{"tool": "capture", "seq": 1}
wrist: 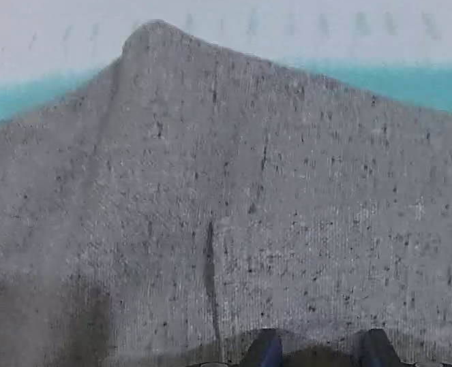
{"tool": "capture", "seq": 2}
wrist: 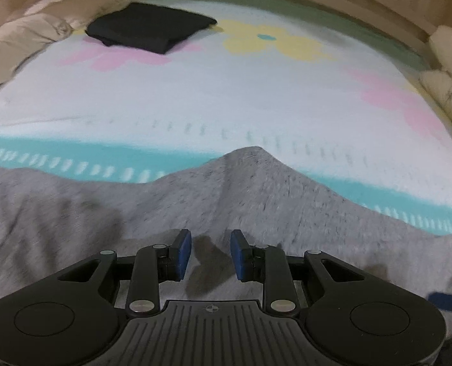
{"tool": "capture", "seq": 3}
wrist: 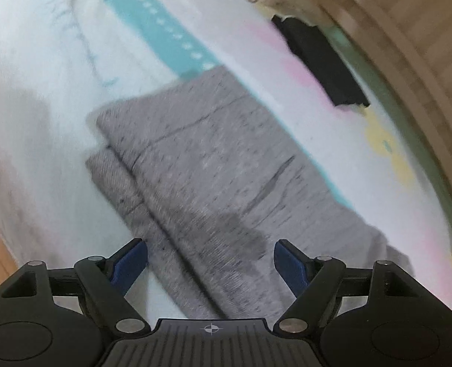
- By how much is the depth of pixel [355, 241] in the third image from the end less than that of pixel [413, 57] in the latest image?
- 33.5 inches
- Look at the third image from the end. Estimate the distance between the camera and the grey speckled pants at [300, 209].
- roughly 6.6 inches
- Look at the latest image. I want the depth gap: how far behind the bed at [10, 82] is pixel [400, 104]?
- roughly 38.7 inches
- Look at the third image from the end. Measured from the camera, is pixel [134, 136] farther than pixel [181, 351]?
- yes
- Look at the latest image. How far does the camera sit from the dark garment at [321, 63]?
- roughly 23.0 inches
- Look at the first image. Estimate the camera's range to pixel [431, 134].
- roughly 7.0 inches
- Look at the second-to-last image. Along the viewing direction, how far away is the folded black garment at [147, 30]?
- roughly 17.3 inches
